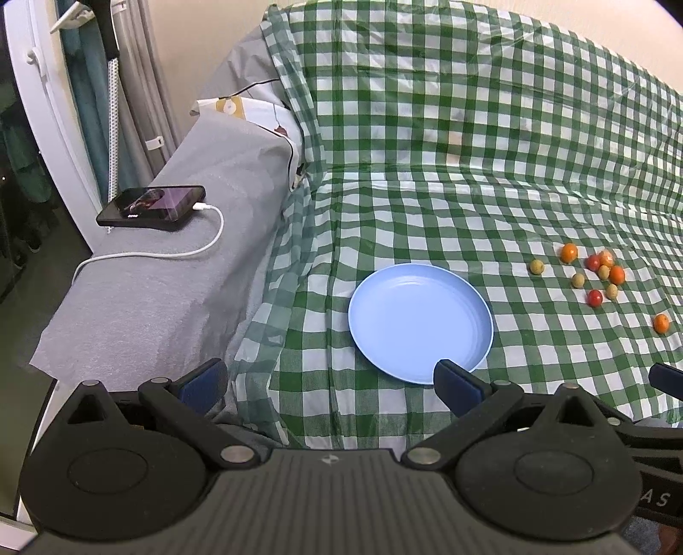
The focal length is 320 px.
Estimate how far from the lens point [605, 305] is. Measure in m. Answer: 0.412 m
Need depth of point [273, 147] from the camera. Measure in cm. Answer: 51.9 cm
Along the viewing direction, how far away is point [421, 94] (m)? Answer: 0.585 m
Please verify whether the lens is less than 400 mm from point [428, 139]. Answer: nope
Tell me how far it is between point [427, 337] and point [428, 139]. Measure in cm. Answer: 47.9 cm
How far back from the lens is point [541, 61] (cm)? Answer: 47.8 cm
